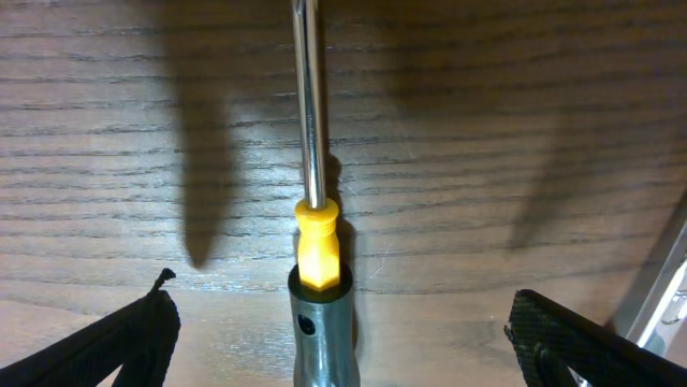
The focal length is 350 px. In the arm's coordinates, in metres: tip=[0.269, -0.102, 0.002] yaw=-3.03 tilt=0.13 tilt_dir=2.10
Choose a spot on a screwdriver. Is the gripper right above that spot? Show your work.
Screwdriver: pixel (320, 277)
Where the gripper would land: (339, 319)
Gap right in the image ≈ -0.005 m
Gap up in the image ≈ 0.014 m
Image right, in the arm's axes = (cos(yaw), sin(yaw)) = (cos(-3.03), sin(-3.03)) = (-0.994, -0.111)
Image up, in the arm's axes = (-sin(yaw), cos(yaw)) = (0.111, -0.994)
Move = gap right × image right + gap up × image up = -0.005 × (-0.994, -0.111) + 0.014 × (0.111, -0.994) = (0.007, -0.013) m
Goal = tip + move = (0.269, -0.102) + (0.007, -0.013) = (0.276, -0.115) m
Distance to move = √(0.007² + (-0.013)²) = 0.015 m
Lined up (within 0.02 m)? 0.015 < 0.02, so yes
